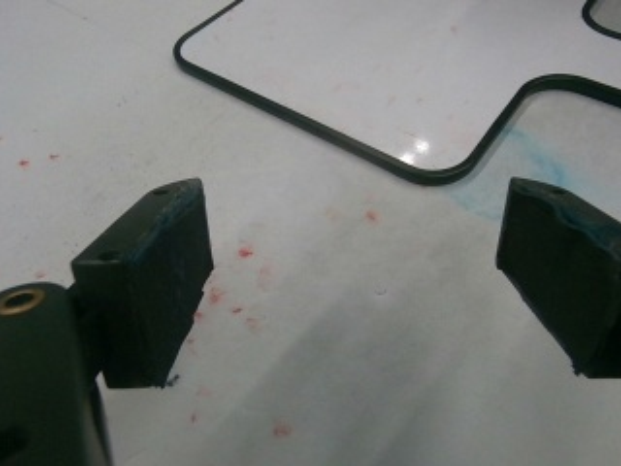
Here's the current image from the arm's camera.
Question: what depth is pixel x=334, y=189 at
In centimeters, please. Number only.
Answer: 15.7

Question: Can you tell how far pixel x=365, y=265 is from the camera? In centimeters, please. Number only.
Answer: 13.8

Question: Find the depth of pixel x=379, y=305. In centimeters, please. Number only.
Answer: 13.0

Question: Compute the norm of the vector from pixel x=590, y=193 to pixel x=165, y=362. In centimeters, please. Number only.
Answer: 14.7

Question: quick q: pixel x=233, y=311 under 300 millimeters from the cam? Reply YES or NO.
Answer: YES

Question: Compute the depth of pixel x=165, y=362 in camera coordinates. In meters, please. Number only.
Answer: 0.084

